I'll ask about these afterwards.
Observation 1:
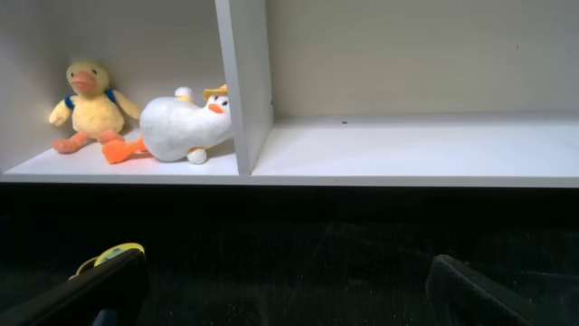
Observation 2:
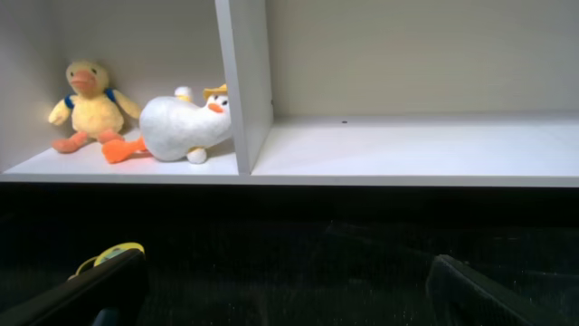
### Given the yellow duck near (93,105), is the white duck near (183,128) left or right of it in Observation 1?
Right.

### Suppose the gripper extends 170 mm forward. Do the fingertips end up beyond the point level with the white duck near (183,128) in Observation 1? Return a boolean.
False

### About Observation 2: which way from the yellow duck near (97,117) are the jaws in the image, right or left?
Right.

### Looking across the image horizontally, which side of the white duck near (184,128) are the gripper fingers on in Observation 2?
Right.

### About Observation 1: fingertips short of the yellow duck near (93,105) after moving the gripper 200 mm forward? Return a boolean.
True

